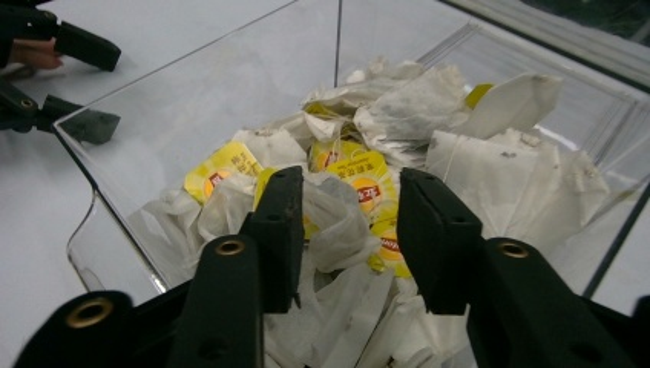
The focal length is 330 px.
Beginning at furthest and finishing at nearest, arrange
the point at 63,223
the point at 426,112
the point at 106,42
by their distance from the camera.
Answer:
the point at 106,42
the point at 63,223
the point at 426,112

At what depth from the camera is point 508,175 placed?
0.419 feet

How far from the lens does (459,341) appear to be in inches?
4.41

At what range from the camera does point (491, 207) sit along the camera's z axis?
0.429 feet

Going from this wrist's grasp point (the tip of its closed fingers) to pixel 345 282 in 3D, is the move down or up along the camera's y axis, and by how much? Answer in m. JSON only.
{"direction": "down", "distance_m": 0.025}

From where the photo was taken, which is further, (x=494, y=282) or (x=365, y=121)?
(x=365, y=121)

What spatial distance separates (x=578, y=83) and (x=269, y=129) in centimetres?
26.8

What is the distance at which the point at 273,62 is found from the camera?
164 millimetres

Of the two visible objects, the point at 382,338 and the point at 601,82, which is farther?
the point at 601,82

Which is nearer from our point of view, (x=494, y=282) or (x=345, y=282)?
(x=494, y=282)

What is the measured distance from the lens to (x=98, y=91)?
26.6cm

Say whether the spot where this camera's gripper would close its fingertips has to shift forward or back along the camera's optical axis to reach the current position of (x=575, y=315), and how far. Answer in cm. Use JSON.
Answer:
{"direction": "back", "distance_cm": 6.1}

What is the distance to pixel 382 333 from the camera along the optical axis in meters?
0.109

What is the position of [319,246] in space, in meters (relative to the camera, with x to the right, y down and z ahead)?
(-0.001, 0.018, 0.097)

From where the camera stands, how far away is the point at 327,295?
0.107m

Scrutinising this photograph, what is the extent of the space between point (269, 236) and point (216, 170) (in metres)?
0.083

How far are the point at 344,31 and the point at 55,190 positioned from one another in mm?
202

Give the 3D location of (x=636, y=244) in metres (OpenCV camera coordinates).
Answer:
(0.181, 0.035, 0.192)

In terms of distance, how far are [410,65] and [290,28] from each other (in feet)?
0.219

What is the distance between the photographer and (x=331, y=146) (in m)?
0.164

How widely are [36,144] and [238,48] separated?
188mm

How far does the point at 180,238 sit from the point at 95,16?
31.9cm

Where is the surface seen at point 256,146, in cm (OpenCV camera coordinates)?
(-3.1, -1.7, 15.4)

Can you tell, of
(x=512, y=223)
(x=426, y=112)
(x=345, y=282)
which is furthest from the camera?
(x=426, y=112)

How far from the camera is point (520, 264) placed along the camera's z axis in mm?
63

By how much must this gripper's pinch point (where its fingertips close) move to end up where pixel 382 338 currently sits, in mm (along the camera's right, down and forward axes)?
(10, 44, -4)

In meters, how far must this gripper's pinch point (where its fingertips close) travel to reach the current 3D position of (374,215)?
0.035
